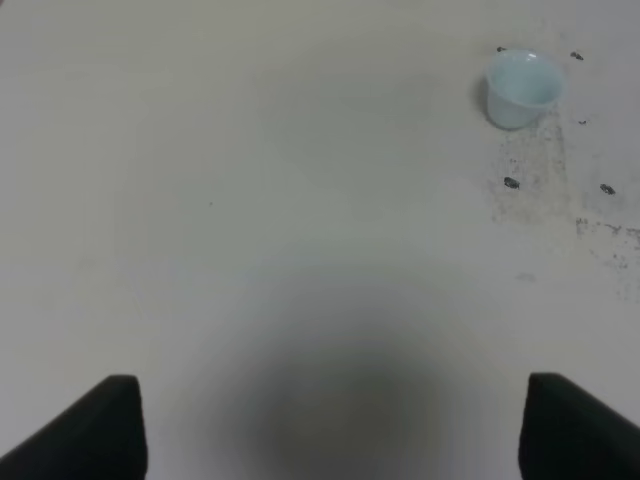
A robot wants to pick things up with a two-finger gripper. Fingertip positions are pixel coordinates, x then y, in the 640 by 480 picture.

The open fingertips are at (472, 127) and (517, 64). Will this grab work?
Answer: Yes

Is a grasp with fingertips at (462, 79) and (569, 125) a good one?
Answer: Yes

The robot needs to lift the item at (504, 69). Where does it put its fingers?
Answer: [[466, 82], [564, 122]]

